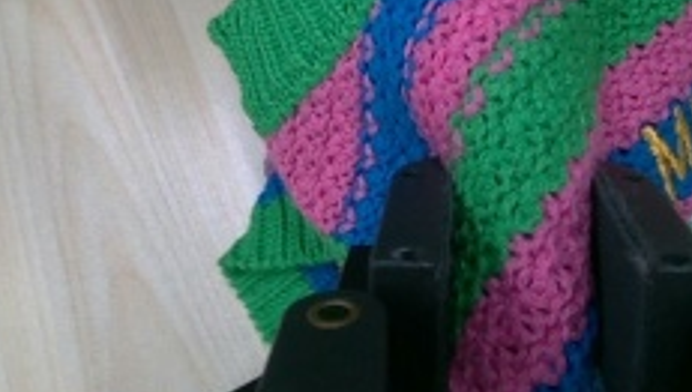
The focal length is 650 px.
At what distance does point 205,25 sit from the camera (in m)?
0.178

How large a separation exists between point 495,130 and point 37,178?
0.141m

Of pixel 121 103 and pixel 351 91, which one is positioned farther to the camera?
pixel 121 103

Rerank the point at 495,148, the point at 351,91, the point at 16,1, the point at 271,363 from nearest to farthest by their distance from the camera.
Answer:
the point at 271,363
the point at 495,148
the point at 351,91
the point at 16,1

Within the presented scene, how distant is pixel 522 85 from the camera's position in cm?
8.5

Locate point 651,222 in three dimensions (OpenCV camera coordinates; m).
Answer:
(0.036, 0.003, 0.073)

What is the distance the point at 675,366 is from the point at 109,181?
0.486 ft

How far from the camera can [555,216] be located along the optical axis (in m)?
0.082

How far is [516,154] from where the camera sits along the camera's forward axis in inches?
3.31

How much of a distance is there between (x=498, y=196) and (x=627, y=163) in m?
0.031

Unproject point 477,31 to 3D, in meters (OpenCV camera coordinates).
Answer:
(0.018, -0.023, 0.088)

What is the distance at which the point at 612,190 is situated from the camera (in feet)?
0.268

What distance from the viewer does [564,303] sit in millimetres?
80

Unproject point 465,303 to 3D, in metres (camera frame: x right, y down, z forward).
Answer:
(0.016, 0.014, 0.086)

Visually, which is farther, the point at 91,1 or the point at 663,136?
the point at 91,1

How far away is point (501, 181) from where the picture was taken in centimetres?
8.5

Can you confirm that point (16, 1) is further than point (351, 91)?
Yes

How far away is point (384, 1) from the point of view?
10.4 centimetres

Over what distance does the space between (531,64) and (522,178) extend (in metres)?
0.016

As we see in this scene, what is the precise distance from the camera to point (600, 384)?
0.081 meters

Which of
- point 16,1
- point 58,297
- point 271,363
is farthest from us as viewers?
point 16,1

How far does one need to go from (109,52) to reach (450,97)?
0.126 meters
